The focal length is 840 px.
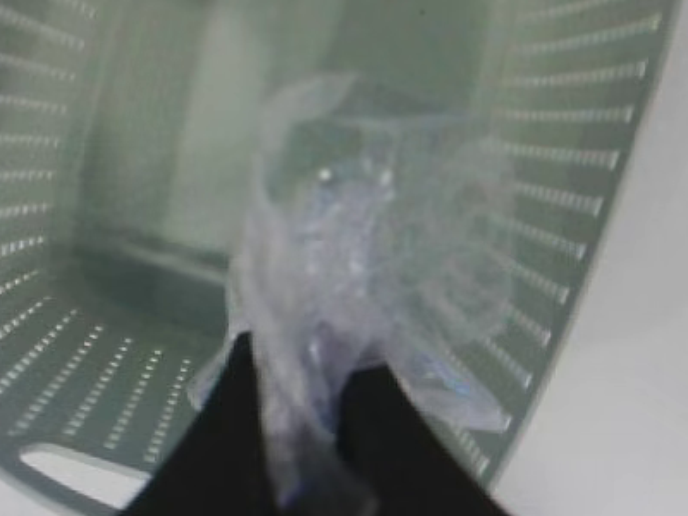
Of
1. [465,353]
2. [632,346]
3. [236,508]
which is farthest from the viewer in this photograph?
[632,346]

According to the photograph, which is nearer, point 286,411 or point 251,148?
point 286,411

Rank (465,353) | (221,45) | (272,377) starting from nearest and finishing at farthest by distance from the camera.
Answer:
(272,377)
(465,353)
(221,45)

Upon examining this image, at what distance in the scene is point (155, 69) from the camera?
269 millimetres

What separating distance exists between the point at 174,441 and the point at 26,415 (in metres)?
0.039

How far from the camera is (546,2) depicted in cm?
25.9

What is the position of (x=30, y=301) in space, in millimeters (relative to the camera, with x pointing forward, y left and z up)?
(256, 95, -13)

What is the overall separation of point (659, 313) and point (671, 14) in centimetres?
13.4

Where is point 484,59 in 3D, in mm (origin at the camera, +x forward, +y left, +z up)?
(277, -46, 66)

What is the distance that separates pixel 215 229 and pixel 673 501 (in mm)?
184

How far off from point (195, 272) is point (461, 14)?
123 millimetres

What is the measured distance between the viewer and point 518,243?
0.237 meters

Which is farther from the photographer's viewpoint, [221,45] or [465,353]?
[221,45]

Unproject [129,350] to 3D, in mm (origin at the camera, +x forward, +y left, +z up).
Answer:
(270, 68, -29)

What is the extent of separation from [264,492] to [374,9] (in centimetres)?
21.7

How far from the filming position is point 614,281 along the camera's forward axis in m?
0.296

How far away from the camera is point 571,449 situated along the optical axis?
0.304 m

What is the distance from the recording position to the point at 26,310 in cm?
25.2

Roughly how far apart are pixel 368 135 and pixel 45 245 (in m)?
0.110

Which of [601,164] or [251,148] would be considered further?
[251,148]

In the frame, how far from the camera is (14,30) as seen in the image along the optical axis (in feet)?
0.705

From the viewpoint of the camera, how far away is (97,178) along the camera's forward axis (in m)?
0.274

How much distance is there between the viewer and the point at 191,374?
268 millimetres
